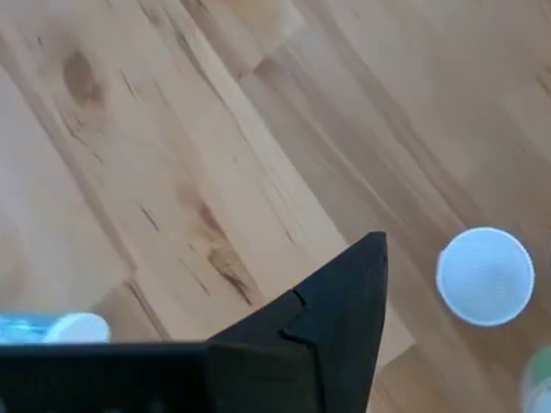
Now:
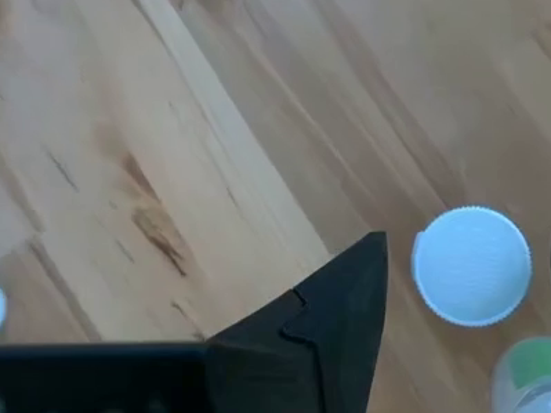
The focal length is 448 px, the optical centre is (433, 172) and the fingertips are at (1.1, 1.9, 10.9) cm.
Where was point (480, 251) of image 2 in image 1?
[490, 263]
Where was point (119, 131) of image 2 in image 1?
[196, 187]
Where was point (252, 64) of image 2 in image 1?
[300, 122]
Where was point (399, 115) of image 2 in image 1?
[426, 157]
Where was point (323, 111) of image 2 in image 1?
[361, 158]
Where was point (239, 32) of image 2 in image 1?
[289, 97]
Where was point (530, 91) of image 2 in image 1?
[537, 127]
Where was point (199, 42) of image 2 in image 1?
[256, 107]
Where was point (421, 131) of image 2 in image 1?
[445, 171]
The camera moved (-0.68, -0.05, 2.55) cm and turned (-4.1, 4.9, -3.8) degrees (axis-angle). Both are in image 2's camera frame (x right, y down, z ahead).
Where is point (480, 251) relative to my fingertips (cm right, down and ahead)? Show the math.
Match in image 1: (490, 263)
Lens distortion: small
Without the rotation = (490, 263) rotated by (4.1, -4.9, 3.8) degrees = (446, 232)
Disparity in x = 446 - 480 = -34 px
Pixels from centre = 446 - 433 = 13 px
Depth = (focal length * move right - pixels from centre * move ahead) / disparity = (448 * (-0.68) - 13 * 2.55) / (-34) = (-304.64 - 33.15) / (-34) = -337.79 / (-34) = 9.9 cm
Right of the camera = (x - centre x) * depth / focal length = (480 - 433) * 9.9 / 448 = 1.0 cm
Down from the camera = (y - centre y) * depth / focal length = (251 - 172) * 9.9 / 448 = 1.7 cm
From the fingertips = (right, down, depth) - fingertips = (1.0, 1.7, 9.9) - (1.1, 1.9, 10.9) = (-0.1, -0.2, -1.0) cm
Is that point where the fingertips would close? yes
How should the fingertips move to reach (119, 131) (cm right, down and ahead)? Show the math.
Match in image 1: (196, 187)
Lens distortion: small
Without the rotation = (196, 187) rotated by (4.1, -4.9, 3.8) degrees = (145, 137)
Disparity in x = 145 - 119 = 26 px
Pixels from centre = 145 - 433 = -288 px
Depth = (focal length * move right - pixels from centre * move ahead) / disparity = (448 * (-0.68) - (-288) * 2.55) / 26 = (-304.64 - (-734.4)) / 26 = 429.76 / 26 = 16.5 cm
Right of the camera = (x - centre x) * depth / focal length = (119 - 433) * 16.5 / 448 = -11.6 cm
Down from the camera = (y - centre y) * depth / focal length = (131 - 172) * 16.5 / 448 = -1.5 cm
From the fingertips = (right, down, depth) - fingertips = (-11.6, -1.5, 16.5) - (1.1, 1.9, 10.9) = (-12.7, -3.4, 5.6) cm
Is that point where the fingertips would close? no
